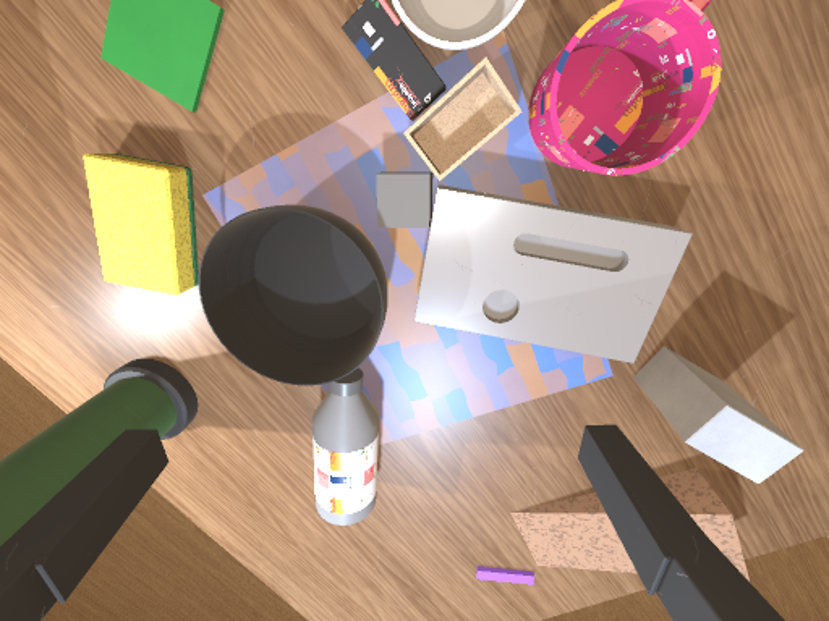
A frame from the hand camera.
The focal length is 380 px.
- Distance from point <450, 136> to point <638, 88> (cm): 12.8
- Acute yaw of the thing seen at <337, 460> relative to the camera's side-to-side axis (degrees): 86
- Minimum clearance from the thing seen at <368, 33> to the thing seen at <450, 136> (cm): 0.5
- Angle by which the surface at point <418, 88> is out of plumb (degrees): 90
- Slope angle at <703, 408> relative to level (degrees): 90
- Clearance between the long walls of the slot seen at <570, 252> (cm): 1.6
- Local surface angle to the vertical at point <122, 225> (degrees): 90
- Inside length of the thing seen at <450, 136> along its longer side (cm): 6.2
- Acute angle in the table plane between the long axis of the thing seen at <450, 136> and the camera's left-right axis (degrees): 39
